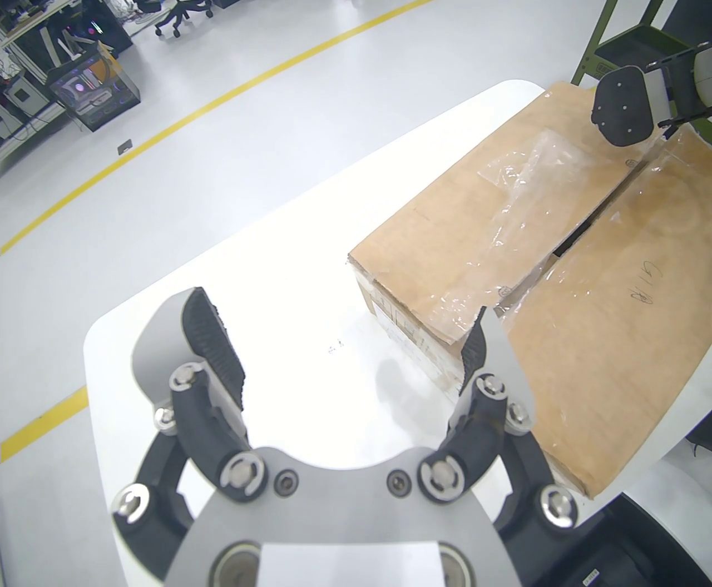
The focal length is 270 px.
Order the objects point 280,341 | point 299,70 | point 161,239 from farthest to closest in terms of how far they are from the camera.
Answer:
1. point 299,70
2. point 161,239
3. point 280,341

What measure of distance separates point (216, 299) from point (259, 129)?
5.025 feet

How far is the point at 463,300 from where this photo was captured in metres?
0.20

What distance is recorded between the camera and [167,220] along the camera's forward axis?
1.40 meters

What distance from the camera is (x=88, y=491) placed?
3.166 ft

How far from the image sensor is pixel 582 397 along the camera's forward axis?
164mm

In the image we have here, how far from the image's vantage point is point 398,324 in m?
0.26

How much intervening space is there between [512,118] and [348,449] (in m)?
0.41

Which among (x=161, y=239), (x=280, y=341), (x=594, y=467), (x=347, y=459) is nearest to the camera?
(x=594, y=467)

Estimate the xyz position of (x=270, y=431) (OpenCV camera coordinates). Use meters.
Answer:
(-0.102, 0.181, 0.351)

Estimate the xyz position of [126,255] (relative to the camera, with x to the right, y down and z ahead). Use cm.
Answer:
(-116.7, -21.9, 135.6)

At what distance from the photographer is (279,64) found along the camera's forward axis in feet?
5.87

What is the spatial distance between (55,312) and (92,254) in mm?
360

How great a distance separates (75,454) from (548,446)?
5.480 feet

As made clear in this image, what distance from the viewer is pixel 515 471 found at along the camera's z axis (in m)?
0.07

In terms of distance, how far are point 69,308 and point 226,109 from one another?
150.3 centimetres

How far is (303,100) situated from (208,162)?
688 millimetres

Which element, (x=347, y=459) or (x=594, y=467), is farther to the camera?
(x=347, y=459)

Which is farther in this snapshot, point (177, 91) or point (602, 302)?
point (177, 91)

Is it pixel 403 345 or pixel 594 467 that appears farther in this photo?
pixel 403 345

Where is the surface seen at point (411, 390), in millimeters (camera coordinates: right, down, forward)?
(84, 120, 338)

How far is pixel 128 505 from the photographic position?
0.06 metres

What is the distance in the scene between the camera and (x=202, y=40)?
7.153ft
